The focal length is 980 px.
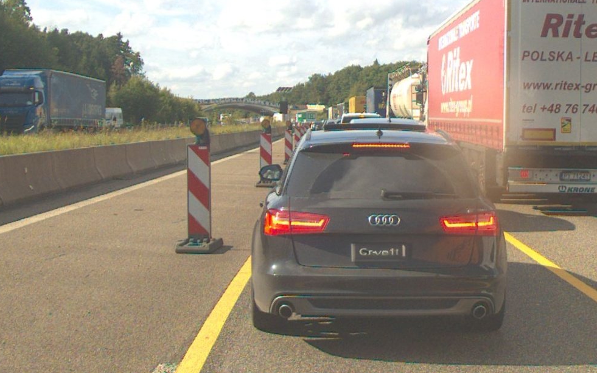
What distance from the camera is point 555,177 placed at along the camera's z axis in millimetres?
16354

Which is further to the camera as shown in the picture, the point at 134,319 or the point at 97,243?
the point at 97,243

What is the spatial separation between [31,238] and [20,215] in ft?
10.3

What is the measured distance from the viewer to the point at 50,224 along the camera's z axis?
48.3ft

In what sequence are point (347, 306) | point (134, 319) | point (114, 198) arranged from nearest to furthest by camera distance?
1. point (347, 306)
2. point (134, 319)
3. point (114, 198)

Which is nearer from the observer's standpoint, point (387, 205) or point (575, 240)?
point (387, 205)

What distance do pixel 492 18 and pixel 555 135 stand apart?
84.5 inches

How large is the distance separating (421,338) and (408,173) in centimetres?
106

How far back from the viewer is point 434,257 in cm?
640

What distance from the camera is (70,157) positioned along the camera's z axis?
22161mm

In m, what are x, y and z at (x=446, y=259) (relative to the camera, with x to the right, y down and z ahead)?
(0.96, 0.45, 6.36)

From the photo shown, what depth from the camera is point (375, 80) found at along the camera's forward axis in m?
75.1

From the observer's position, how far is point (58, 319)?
7.81 m

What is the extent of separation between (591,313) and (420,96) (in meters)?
24.4

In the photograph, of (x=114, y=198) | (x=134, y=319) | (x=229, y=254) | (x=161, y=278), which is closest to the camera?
(x=134, y=319)

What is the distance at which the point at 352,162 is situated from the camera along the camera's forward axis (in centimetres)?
652

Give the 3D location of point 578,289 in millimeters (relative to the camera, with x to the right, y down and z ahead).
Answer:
(2632, 930, 9159)

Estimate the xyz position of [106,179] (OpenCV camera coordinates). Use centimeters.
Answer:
(-470, -18, 2464)

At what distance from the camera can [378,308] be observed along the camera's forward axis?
20.9 feet

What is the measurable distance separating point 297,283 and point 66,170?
631 inches

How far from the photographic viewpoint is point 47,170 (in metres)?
20.3

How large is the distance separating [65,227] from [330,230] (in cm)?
850
